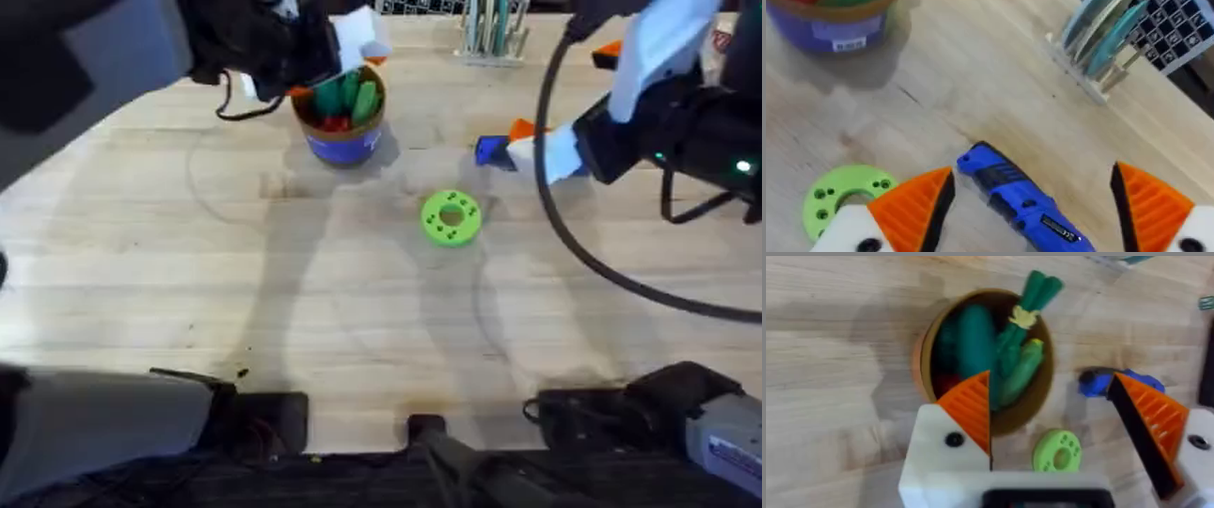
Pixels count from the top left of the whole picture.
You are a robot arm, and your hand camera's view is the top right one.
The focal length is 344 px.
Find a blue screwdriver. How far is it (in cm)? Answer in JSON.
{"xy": [1031, 213], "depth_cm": 36.9}
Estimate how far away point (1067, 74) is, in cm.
49.8
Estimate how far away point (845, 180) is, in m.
0.33
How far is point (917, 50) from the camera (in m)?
0.42
